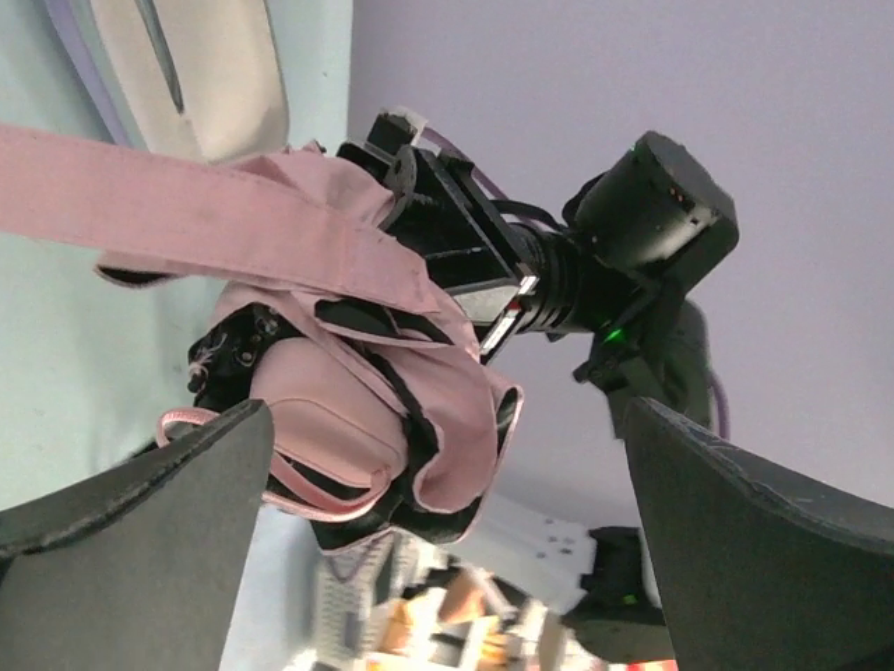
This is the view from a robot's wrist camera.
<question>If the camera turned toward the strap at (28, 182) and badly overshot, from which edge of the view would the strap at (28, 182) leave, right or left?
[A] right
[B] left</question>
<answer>A</answer>
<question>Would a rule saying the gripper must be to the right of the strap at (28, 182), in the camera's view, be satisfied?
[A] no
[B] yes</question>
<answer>B</answer>
